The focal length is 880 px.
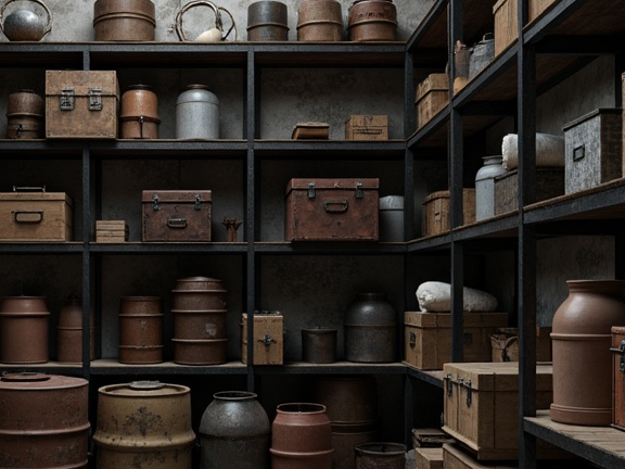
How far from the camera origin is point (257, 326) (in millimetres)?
7139

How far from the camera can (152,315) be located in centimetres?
728

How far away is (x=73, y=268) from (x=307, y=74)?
285 cm

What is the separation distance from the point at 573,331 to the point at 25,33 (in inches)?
206

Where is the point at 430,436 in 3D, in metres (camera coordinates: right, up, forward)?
(0.83, -1.45, 6.47)

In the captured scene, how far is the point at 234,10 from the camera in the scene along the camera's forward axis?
8.11m

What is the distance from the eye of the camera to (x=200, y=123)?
24.5 ft

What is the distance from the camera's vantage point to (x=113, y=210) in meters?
8.06

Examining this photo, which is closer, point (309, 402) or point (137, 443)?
point (137, 443)

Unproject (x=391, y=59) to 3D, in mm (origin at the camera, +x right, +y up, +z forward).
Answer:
(681, 1561, 7984)

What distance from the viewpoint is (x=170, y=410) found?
6.16 metres

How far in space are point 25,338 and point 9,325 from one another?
0.18 meters

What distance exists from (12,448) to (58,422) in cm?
36

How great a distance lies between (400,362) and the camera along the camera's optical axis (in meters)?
7.56

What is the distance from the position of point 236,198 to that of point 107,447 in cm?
291

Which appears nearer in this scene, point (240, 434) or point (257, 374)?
point (240, 434)

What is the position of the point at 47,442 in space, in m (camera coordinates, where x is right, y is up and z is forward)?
(-1.83, -1.44, 5.87)

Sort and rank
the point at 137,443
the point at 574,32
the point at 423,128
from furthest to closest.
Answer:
the point at 423,128, the point at 137,443, the point at 574,32

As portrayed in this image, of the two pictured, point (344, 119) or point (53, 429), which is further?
point (344, 119)

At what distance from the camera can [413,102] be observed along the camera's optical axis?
7.83 m

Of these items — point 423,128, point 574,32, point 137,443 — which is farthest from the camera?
point 423,128

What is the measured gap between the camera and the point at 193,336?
7202mm

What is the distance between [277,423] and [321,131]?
8.31 ft
